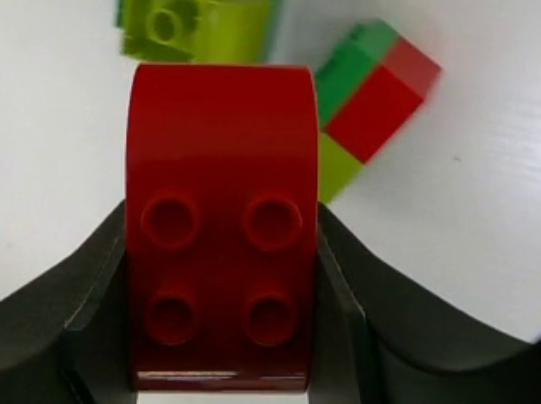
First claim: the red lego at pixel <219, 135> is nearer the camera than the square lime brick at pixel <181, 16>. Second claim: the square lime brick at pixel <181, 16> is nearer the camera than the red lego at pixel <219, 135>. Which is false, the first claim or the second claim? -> the second claim
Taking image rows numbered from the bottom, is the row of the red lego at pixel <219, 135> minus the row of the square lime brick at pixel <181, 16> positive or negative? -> negative
